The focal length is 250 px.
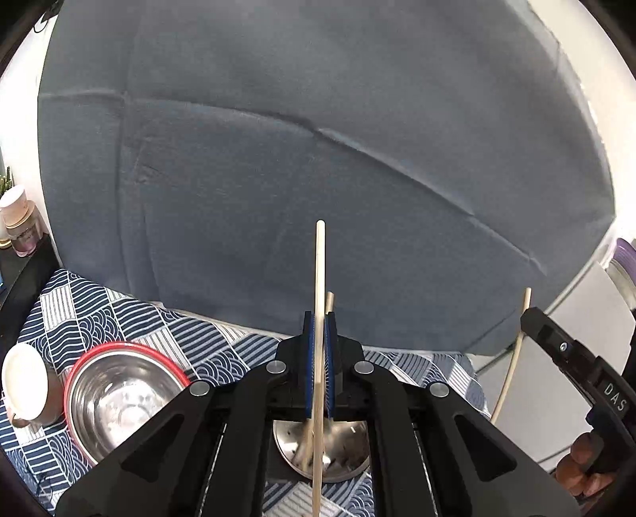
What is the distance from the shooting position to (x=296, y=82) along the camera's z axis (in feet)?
0.52

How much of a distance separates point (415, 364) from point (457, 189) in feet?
1.28

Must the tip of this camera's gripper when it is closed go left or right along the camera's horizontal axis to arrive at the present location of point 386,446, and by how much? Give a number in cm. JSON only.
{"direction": "right", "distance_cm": 1.7}

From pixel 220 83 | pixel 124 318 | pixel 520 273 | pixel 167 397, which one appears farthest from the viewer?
pixel 520 273

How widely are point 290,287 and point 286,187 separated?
0.466ft

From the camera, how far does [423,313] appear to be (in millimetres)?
384

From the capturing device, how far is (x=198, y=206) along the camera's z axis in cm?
22.7

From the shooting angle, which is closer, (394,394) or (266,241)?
(394,394)

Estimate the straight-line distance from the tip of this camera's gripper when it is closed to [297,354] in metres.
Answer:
0.04

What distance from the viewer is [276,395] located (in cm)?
7.0

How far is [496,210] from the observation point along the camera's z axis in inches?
9.78

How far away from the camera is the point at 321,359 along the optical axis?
12.0cm

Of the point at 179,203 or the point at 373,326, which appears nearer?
the point at 179,203

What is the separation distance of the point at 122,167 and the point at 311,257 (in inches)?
9.62

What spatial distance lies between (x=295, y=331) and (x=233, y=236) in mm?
206

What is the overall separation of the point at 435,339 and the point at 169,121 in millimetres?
576

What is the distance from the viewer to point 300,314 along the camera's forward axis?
14.18 inches

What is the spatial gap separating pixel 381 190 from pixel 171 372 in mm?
310

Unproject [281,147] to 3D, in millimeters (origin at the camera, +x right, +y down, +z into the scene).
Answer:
(-31, -97, 195)

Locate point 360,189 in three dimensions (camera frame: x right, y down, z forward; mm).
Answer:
(43, -68, 228)

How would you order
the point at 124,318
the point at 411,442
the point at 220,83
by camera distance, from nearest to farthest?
1. the point at 411,442
2. the point at 220,83
3. the point at 124,318

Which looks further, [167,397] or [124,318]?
[124,318]

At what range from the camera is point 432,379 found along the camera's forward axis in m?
0.45

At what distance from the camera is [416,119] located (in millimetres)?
181

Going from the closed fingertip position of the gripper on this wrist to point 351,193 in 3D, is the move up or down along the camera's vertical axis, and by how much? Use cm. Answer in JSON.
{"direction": "up", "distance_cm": 9.8}

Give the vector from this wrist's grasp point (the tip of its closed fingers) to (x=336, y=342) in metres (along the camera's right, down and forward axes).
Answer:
(0.008, -0.002, -0.038)

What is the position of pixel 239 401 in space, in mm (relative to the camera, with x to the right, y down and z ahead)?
(-23, 42, 61)
